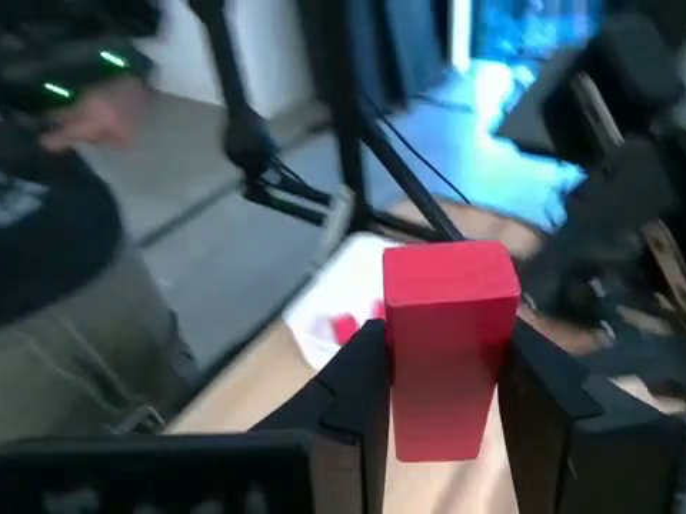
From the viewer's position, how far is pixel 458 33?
3.369 meters

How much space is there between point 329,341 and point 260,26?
2.956m

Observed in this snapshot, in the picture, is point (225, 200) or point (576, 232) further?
point (225, 200)

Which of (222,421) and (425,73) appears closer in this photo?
(222,421)

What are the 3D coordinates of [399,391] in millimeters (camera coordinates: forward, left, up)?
(101, -13, -30)

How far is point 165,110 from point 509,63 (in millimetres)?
2608

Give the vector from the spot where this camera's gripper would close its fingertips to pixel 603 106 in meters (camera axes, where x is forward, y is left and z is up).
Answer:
(0.059, -0.077, 0.076)

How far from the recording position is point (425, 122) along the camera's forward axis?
2.992 meters

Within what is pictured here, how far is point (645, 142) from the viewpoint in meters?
0.147

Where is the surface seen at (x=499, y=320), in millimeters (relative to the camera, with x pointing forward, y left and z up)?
(86, -30, -12)

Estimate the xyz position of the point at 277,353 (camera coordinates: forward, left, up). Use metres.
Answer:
(0.642, 0.085, -0.131)

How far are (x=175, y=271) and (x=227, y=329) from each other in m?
0.474

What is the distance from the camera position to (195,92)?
3578mm

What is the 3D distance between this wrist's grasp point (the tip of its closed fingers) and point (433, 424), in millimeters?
23

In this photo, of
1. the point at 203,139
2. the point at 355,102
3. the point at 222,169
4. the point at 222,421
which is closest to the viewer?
the point at 222,421

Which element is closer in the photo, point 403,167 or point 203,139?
point 403,167

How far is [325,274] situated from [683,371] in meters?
0.506

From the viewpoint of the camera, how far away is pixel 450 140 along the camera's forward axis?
278.0 cm

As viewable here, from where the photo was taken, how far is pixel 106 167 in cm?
297.3

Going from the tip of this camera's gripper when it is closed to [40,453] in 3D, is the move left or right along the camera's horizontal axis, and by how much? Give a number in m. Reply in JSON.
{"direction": "left", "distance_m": 0.046}

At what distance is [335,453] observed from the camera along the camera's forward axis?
0.048 m

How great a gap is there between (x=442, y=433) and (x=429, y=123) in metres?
3.045

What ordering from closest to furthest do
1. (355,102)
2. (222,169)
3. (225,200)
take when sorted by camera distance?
(355,102), (225,200), (222,169)

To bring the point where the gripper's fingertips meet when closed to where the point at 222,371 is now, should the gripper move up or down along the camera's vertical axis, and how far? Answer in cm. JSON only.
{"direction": "down", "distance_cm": 13.3}

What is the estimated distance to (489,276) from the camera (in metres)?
0.086

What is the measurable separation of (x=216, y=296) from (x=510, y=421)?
2009 millimetres

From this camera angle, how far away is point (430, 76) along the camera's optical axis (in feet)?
11.030
